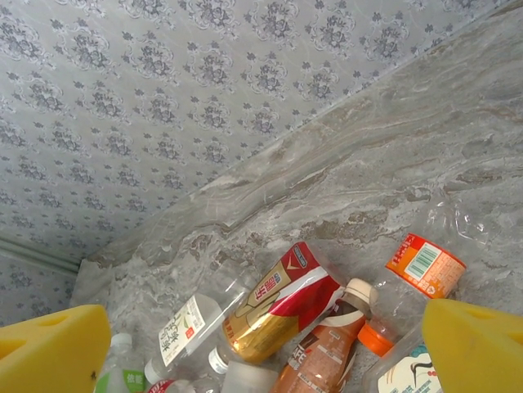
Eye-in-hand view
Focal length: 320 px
### Measuring the gap starting at the gripper and ending at the brown bottle @ x=319, y=366, which direction would the ruler point, from the camera's view, right or left?
right

### A gripper heading camera-left to come level with the brown bottle @ x=319, y=366 halts here. Which error is this, stopped short or overshot?
overshot

